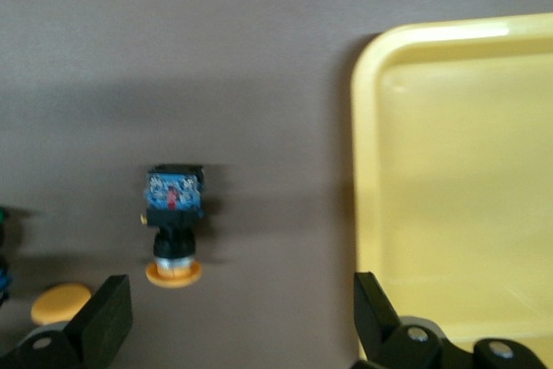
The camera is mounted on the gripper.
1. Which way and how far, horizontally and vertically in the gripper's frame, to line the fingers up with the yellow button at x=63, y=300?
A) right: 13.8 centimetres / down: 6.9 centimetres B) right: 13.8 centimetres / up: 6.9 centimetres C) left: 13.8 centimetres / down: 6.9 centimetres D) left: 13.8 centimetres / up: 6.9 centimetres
C) left: 13.8 centimetres / down: 6.9 centimetres
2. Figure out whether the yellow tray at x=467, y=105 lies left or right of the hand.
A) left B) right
B) right
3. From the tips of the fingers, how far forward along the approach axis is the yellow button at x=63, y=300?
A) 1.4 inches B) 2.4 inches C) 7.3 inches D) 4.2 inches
D) 4.2 inches
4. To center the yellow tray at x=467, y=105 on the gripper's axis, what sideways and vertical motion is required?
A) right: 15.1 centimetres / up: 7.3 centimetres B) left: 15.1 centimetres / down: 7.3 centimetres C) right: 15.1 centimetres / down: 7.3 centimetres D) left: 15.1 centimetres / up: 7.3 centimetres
A) right: 15.1 centimetres / up: 7.3 centimetres
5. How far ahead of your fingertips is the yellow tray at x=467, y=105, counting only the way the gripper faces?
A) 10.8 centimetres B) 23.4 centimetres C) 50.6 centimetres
A) 10.8 centimetres
